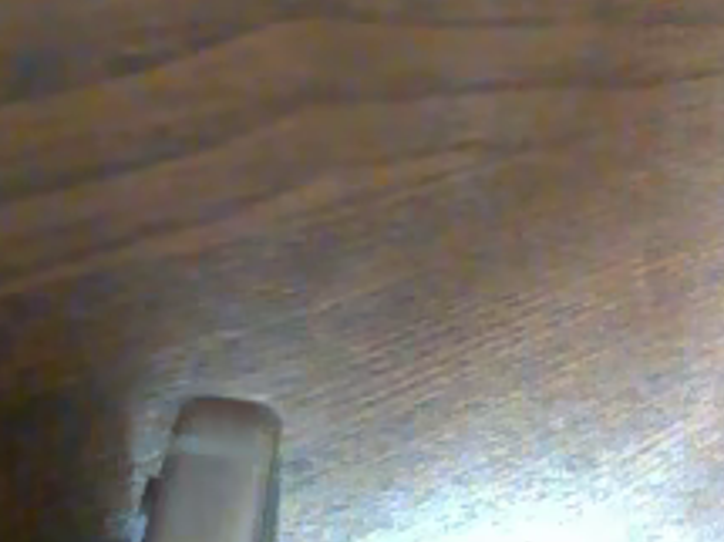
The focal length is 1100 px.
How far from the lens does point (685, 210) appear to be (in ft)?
0.51

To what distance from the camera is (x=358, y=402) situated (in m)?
0.12

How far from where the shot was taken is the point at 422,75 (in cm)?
10.6

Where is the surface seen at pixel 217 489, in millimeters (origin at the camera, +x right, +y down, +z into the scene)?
(-11, 16, 79)

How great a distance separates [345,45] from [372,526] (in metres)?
0.06

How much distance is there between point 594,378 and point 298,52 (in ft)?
0.26

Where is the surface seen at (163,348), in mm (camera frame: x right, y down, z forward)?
(-17, 7, 94)

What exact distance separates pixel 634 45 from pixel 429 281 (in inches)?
1.50

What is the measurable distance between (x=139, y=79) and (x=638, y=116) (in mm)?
74

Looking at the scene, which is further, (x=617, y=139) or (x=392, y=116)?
(x=617, y=139)

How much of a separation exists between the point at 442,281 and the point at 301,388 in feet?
0.07

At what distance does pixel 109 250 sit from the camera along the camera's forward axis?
0.281ft

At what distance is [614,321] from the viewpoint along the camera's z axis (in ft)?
0.50

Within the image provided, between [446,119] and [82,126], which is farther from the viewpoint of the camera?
[446,119]

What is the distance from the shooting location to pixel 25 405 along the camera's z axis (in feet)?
0.28

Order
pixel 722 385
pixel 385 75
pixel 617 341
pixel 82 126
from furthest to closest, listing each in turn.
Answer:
pixel 722 385, pixel 617 341, pixel 385 75, pixel 82 126

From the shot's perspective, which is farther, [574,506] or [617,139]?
[574,506]

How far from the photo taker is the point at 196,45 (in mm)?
85

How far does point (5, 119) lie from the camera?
74mm

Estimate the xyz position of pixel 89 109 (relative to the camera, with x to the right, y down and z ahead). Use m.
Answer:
(-0.020, -0.012, 0.079)

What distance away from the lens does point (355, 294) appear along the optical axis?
0.11 metres

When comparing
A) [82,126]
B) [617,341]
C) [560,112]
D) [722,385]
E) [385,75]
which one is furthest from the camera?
[722,385]

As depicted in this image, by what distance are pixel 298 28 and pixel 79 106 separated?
22 mm
